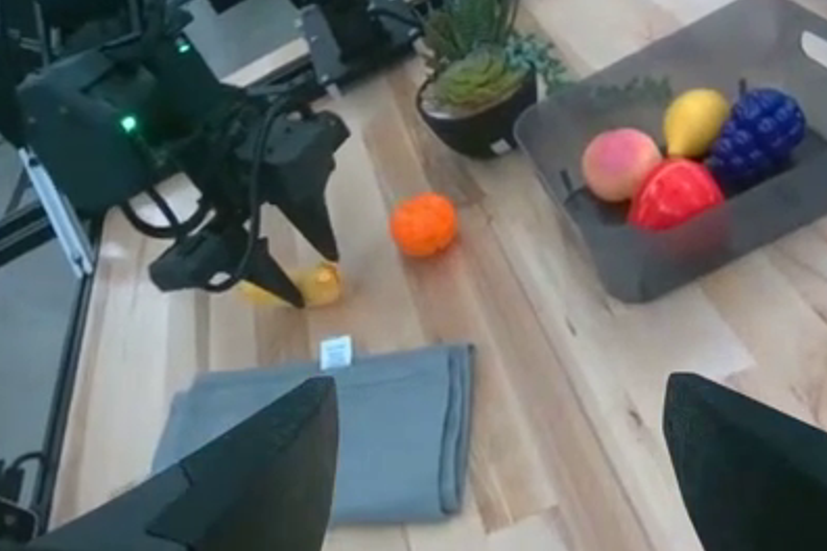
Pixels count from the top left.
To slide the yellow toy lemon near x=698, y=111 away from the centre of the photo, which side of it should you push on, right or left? left
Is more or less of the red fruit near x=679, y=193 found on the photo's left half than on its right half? less
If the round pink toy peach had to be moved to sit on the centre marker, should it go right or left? left
